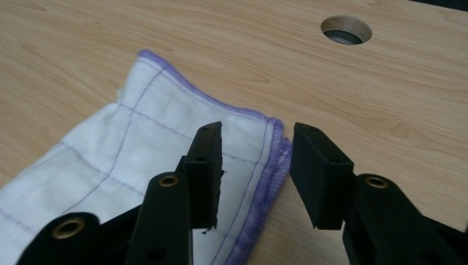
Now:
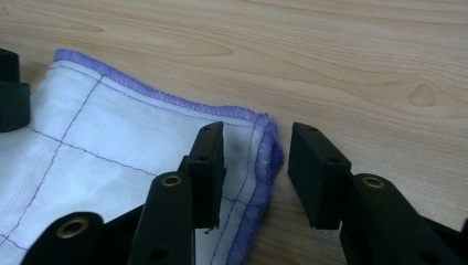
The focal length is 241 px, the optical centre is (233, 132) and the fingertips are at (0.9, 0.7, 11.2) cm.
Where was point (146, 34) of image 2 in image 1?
[206, 58]
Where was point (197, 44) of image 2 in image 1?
[243, 71]
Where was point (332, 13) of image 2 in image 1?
[344, 65]
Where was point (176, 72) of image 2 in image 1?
[227, 88]
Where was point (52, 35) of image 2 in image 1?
[134, 48]
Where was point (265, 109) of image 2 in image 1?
[280, 118]
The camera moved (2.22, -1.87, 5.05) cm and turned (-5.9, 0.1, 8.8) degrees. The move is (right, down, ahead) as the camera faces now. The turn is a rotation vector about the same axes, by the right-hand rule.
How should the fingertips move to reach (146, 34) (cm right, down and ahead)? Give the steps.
Same point in image 1: (206, 58)
Lens distortion: small
Corrected for the turn = (206, 58) rotated by (5.9, -0.1, -8.8) degrees = (191, 35)
Disparity in x = 191 − 146 = 45 px
Pixels from centre = 191 − 233 = -42 px
Depth = (focal length × move right − pixels from centre × move ahead) / disparity = (241 × 2.22 − (-42) × 5.05) / 45 = (535.02 − (-212.1)) / 45 = 747.12 / 45 = 16.6 cm
Right of the camera = (x − centre x) × depth / focal length = (146 − 233) × 16.6 / 241 = -6.0 cm
Down from the camera = (y − centre y) × depth / focal length = (34 − 132) × 16.6 / 241 = -6.8 cm
From the fingertips = (right, down, depth) − fingertips = (-6.0, -6.8, 16.6) − (0.9, 0.7, 11.2) = (-6.9, -7.5, 5.4) cm
Between the fingers? no
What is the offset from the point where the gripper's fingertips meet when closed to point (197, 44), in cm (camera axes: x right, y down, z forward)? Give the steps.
Same point in image 1: (243, 71)
Lens distortion: small
Corrected for the turn = (243, 71) rotated by (5.9, -0.1, -8.8) degrees = (231, 43)
Disparity in x = 231 − 197 = 34 px
Pixels from centre = 231 − 233 = -2 px
Depth = (focal length × move right − pixels from centre × move ahead) / disparity = (241 × 2.22 − (-2) × 5.05) / 34 = (535.02 − (-10.1)) / 34 = 545.12 / 34 = 16.0 cm
Right of the camera = (x − centre x) × depth / focal length = (197 − 233) × 16.0 / 241 = -2.4 cm
Down from the camera = (y − centre y) × depth / focal length = (44 − 132) × 16.0 / 241 = -5.8 cm
From the fingertips = (right, down, depth) − fingertips = (-2.4, -5.8, 16.0) − (0.9, 0.7, 11.2) = (-3.3, -6.5, 4.8) cm
Between the fingers? no
